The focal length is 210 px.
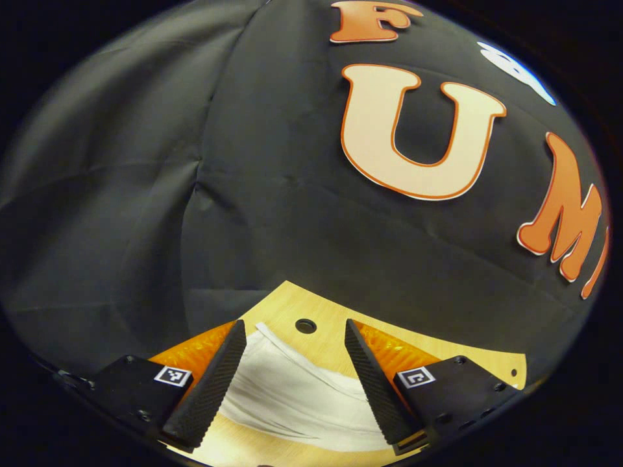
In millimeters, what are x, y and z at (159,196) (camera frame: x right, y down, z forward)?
(-353, -103, 384)

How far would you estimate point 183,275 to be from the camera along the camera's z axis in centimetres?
47.8

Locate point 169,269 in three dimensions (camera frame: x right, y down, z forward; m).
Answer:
(-0.385, 0.110, 0.460)

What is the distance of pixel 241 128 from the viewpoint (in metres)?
0.36

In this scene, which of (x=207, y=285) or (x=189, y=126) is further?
(x=207, y=285)

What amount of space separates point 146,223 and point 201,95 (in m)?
0.37

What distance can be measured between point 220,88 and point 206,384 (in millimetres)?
527

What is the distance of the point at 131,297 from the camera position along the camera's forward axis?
38.3 centimetres

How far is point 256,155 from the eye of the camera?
1.267 feet

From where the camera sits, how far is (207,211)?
0.45 metres

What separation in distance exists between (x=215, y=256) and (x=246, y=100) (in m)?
0.43

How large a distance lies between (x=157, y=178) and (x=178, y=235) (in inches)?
6.85

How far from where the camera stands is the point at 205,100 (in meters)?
0.33

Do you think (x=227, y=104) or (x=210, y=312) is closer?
(x=227, y=104)

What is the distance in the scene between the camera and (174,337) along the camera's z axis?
0.49 metres

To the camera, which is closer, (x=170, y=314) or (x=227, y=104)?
(x=227, y=104)

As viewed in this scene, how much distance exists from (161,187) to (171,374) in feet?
1.56

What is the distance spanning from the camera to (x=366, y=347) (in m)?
0.10

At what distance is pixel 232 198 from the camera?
0.43 meters

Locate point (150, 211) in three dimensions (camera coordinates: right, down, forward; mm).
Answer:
(-376, -61, 380)

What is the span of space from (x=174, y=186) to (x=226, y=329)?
0.44 meters
